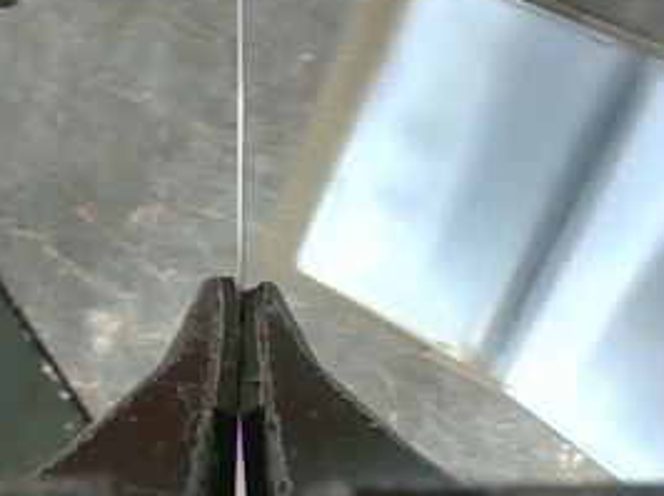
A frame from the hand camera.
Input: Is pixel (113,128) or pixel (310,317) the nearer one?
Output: pixel (310,317)
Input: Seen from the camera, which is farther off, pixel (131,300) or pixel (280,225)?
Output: pixel (131,300)
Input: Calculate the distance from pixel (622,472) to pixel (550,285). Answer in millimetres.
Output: 49 millimeters
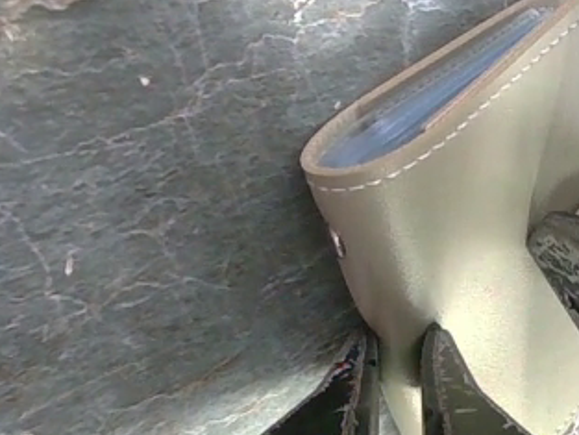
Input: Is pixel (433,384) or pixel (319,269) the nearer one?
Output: pixel (433,384)
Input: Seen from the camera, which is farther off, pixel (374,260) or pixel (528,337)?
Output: pixel (528,337)
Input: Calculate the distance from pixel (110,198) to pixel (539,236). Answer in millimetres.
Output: 84 millimeters
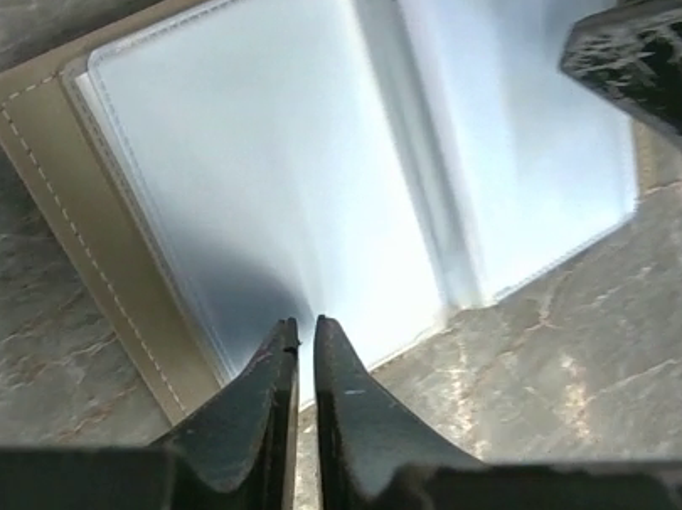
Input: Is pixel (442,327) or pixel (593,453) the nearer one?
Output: pixel (442,327)
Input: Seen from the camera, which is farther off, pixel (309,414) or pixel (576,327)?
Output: pixel (576,327)
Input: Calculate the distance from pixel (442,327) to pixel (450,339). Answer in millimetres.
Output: 7 millimeters
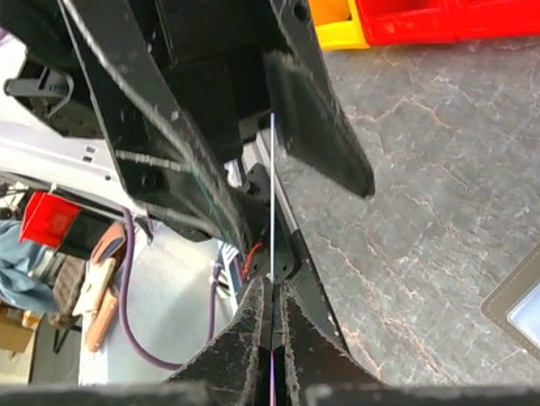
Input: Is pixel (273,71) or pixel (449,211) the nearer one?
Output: pixel (273,71)
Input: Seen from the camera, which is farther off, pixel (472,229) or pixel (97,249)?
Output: pixel (97,249)
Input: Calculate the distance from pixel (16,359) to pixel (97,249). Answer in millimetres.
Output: 4189 millimeters
